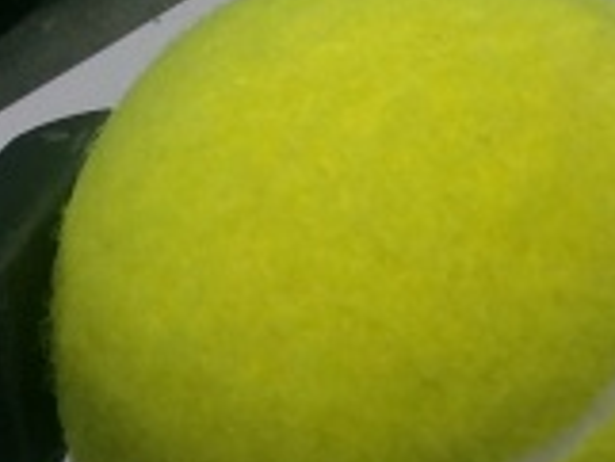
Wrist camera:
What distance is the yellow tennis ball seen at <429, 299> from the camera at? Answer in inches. 1.9
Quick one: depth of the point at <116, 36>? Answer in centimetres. 124.0
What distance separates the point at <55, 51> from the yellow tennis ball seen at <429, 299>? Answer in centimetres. 130.6
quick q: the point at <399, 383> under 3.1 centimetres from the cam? no
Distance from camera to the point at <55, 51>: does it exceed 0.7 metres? yes
